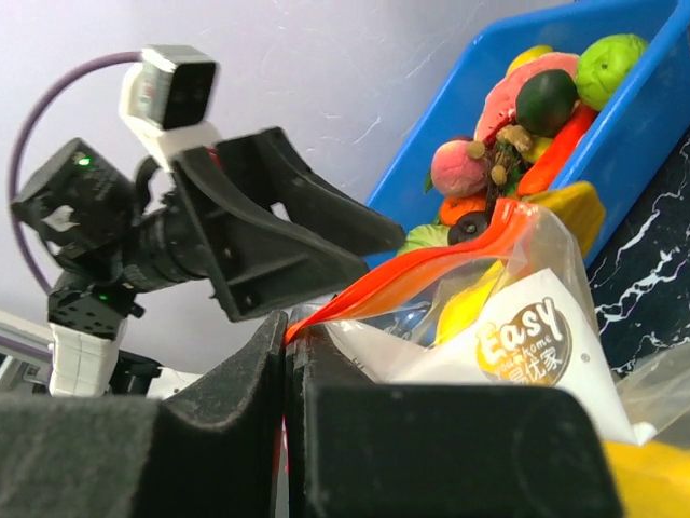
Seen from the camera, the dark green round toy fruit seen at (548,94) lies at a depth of 0.455 m.
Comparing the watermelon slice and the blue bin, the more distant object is the watermelon slice.
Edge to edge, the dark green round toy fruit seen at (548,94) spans 0.056 m.
